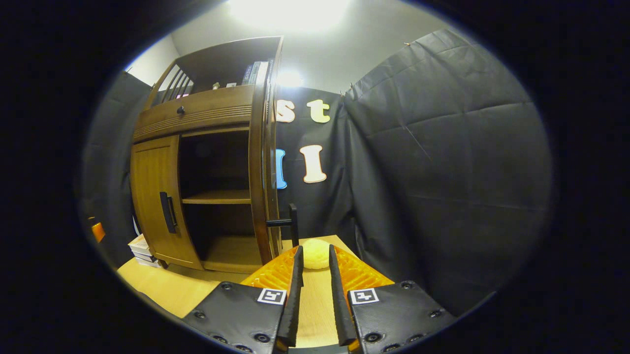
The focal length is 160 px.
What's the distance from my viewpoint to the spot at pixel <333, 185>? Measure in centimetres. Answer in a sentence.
In camera coordinates, the spot at pixel <333, 185> has a depth of 130.4 cm.
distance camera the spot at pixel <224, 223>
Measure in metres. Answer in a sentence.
Along the camera's viewing axis, the spot at pixel <224, 223> is 0.705 m out.
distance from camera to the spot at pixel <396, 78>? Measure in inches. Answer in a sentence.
The camera is separated from the spot at pixel <396, 78> by 25.1 in.
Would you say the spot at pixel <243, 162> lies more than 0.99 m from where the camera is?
No
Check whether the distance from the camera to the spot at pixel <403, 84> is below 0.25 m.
No
